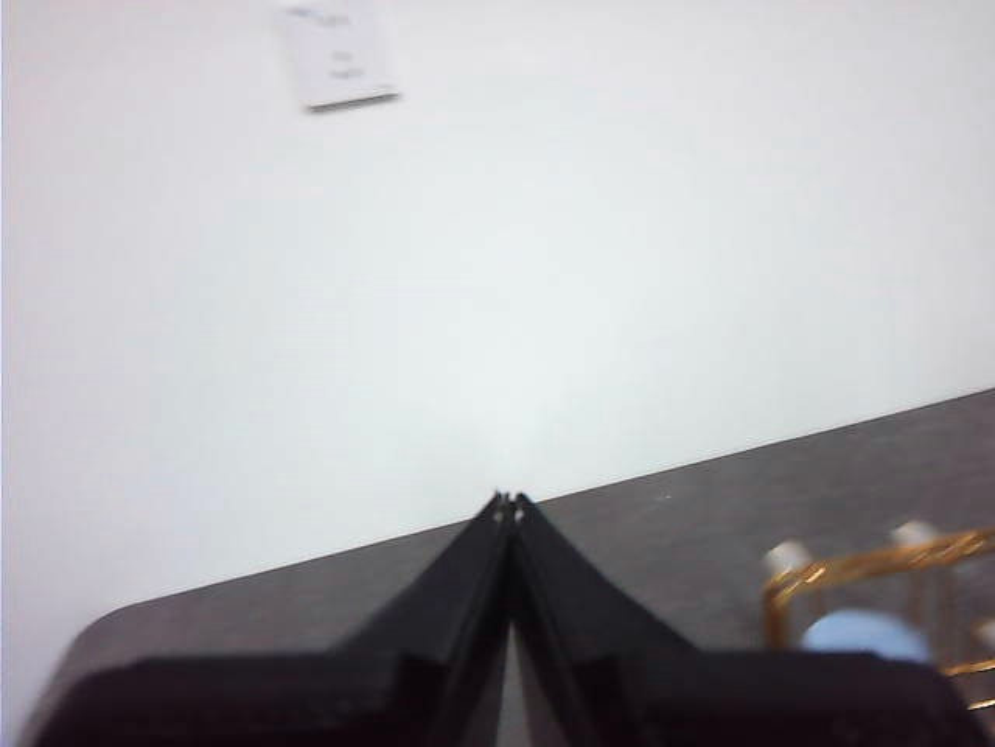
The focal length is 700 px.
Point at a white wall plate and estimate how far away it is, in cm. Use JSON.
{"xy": [339, 58], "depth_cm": 65.9}
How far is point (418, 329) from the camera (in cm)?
74.3
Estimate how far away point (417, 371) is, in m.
0.757
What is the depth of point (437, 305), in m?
0.739
